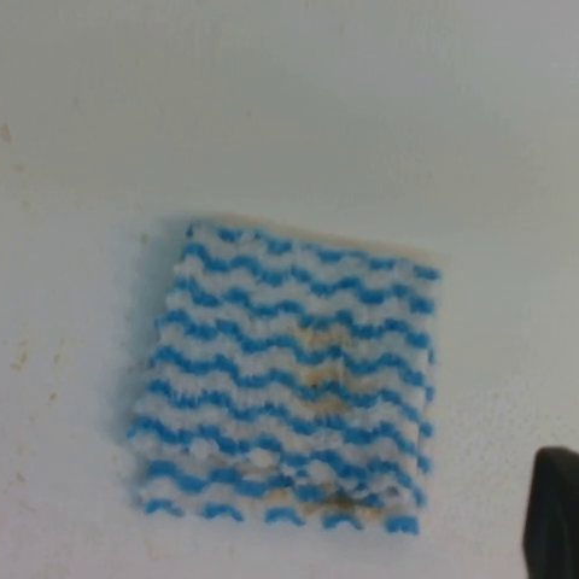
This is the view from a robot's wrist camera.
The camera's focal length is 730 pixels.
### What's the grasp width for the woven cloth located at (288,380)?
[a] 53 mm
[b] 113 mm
[b] 113 mm

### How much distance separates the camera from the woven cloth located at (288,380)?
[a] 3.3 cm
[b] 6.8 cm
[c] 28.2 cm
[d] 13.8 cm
[c] 28.2 cm

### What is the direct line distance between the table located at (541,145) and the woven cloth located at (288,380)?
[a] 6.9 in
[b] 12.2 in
[a] 6.9 in

